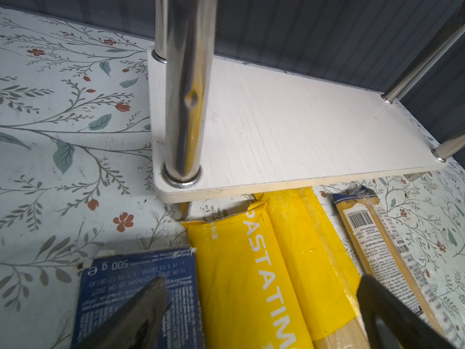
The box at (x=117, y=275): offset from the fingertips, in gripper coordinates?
left by 0.097 metres; down by 0.028 metres; forward by 0.026 metres
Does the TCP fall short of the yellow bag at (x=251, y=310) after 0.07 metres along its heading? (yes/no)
no
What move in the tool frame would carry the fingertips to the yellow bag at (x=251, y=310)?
left by 0.008 metres; down by 0.071 metres; forward by 0.029 metres
